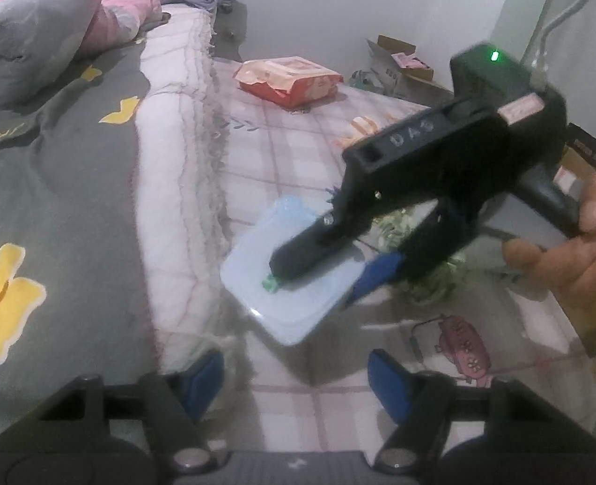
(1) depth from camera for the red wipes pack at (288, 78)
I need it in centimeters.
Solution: 49.2 centimeters
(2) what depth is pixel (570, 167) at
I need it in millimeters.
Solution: 524 millimeters
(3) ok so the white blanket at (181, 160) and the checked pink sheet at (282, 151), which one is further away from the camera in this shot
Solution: the checked pink sheet
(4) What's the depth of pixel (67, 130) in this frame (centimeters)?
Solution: 26.6 centimeters
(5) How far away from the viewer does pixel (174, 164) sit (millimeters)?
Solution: 230 millimeters
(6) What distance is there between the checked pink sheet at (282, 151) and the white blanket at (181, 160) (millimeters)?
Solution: 183 millimeters
